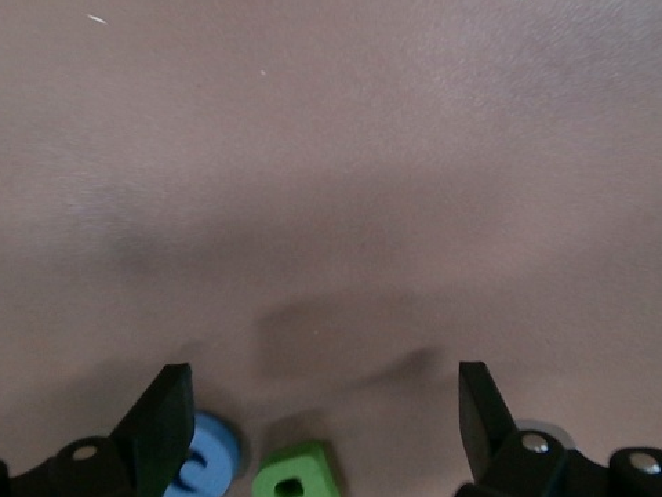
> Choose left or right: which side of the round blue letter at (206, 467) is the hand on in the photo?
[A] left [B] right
B
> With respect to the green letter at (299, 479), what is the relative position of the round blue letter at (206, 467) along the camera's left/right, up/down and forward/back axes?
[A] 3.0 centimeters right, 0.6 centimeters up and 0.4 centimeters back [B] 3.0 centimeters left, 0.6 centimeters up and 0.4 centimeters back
B
